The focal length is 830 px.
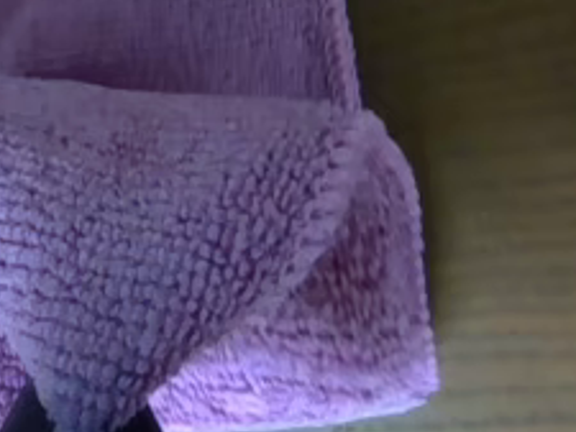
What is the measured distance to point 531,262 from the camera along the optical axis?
0.158 m

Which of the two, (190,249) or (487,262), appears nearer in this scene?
(190,249)

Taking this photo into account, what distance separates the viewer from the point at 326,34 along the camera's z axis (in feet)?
0.492

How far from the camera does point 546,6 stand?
0.153m

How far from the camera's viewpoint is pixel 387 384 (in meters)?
0.149

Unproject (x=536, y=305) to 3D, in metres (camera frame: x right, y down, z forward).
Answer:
(0.041, 0.015, 0.159)

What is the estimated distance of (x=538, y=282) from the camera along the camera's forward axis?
0.519ft

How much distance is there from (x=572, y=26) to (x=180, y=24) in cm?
6.6

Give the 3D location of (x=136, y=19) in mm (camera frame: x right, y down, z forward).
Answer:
(-27, -36, 150)

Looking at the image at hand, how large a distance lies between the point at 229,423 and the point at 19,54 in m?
0.078

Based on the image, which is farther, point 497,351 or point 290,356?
point 497,351

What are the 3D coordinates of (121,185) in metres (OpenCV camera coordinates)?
(-0.018, -0.003, 0.092)

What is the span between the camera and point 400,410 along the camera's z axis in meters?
0.159

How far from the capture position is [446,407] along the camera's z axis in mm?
162

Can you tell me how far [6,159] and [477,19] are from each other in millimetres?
93

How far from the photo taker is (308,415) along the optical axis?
0.153 meters

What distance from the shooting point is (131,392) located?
3.17 inches

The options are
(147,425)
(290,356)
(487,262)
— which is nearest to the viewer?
(147,425)

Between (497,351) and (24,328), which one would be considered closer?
(24,328)

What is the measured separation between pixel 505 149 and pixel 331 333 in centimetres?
4.7

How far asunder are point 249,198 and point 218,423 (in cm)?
6.7

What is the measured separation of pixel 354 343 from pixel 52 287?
0.212 feet

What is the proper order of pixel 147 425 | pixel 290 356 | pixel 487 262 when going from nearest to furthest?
pixel 147 425, pixel 290 356, pixel 487 262
